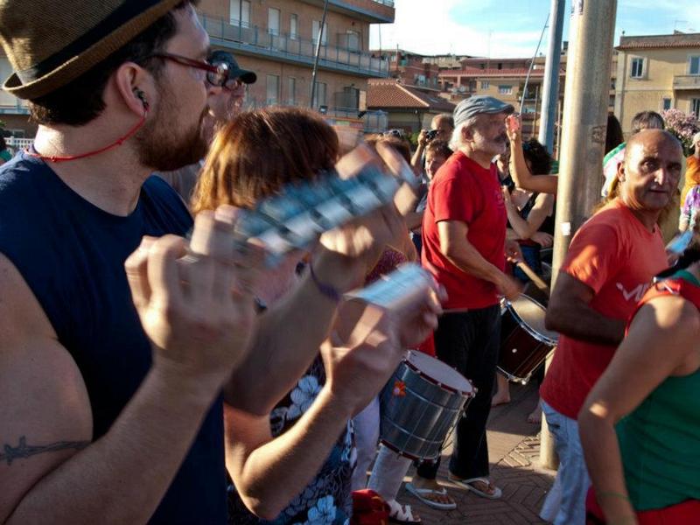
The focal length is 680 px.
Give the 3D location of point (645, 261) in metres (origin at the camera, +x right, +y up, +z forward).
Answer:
(1.23, 0.01, 2.84)

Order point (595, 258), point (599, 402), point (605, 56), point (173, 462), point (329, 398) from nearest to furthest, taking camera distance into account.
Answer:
point (173, 462) < point (329, 398) < point (599, 402) < point (595, 258) < point (605, 56)

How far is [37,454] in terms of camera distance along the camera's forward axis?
107 cm

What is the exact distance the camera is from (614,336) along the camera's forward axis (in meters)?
2.64

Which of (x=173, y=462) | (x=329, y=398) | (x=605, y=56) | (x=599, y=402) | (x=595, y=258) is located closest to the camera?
(x=173, y=462)

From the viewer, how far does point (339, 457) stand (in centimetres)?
203

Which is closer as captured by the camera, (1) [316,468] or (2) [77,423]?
(2) [77,423]

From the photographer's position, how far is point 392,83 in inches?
2603

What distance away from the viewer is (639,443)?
1985 mm

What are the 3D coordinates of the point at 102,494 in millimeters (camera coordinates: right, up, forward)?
(-381, -358, 1048)

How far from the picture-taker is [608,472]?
1.94m

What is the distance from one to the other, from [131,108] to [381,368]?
75 cm

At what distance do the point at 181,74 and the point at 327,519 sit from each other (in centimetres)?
130

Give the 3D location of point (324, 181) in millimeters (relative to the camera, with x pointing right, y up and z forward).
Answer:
(-43, 136, 1145)

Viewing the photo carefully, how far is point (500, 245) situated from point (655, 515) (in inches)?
104

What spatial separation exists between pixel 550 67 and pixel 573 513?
314 inches

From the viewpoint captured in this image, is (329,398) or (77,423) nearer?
(77,423)

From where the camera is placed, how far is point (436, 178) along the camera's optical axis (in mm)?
4402

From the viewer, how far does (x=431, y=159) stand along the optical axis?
7070 mm

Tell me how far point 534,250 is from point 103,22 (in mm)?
5594

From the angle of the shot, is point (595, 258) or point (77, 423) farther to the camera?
point (595, 258)

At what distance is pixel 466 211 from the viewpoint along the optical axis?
13.7 ft

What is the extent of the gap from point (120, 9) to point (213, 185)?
613 millimetres
